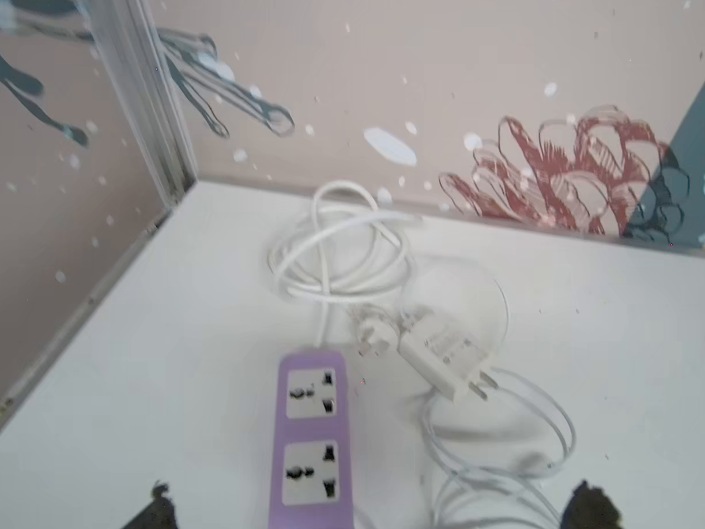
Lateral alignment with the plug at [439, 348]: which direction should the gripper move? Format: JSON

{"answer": "right"}

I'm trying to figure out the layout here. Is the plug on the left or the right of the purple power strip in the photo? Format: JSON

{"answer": "right"}

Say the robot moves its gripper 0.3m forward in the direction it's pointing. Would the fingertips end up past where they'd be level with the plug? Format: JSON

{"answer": true}

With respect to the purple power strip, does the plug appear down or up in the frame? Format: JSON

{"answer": "up"}

